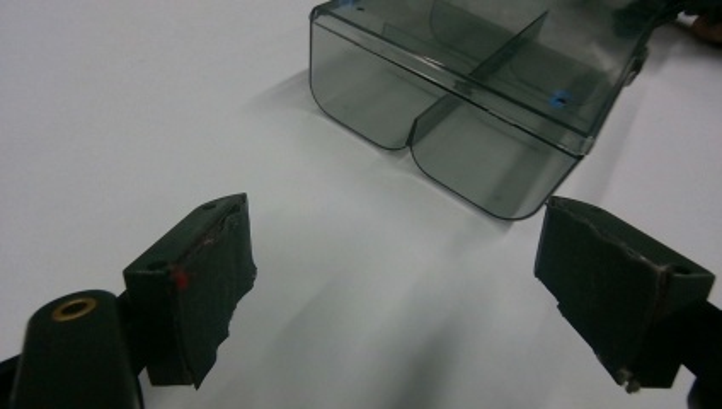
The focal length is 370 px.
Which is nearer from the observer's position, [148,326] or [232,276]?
[148,326]

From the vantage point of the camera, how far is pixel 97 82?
17.9cm

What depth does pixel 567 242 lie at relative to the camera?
0.086 metres

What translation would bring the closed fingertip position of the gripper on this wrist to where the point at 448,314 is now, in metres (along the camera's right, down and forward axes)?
(0.020, 0.032, 0.015)

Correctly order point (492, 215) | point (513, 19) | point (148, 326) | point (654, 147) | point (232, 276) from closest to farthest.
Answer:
1. point (148, 326)
2. point (232, 276)
3. point (492, 215)
4. point (654, 147)
5. point (513, 19)

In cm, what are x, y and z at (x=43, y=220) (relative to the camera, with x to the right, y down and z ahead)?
(-11.1, 0.6, 12.8)

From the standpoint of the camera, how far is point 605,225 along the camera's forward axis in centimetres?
7.8

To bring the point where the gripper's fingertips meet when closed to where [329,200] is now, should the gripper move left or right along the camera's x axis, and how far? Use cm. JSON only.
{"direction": "left", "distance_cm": 2.3}

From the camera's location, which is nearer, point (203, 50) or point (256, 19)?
point (203, 50)

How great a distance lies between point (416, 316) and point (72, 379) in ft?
0.321

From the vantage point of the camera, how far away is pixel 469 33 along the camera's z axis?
0.260 meters

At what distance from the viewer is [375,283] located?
0.131 meters

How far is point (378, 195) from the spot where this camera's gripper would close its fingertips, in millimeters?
47

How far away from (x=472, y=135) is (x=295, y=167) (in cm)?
7.5

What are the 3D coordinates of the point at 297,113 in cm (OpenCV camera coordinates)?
(-3.1, -4.6, 18.6)

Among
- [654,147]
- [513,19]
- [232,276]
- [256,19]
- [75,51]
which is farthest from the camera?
[513,19]

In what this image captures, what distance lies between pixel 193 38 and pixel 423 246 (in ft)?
0.603

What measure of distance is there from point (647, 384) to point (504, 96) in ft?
0.304

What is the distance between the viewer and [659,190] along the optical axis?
18.9cm

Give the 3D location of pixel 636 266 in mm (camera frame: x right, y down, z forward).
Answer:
(51, 12, 68)

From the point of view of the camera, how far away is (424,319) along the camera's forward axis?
12.5 cm

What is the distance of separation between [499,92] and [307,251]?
0.089 metres

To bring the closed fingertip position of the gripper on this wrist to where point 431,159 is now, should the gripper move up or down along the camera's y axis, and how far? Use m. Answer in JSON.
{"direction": "up", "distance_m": 0.026}

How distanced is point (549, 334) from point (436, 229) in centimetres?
5.5

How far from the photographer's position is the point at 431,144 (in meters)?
0.157

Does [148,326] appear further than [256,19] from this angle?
No

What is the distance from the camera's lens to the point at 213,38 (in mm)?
220
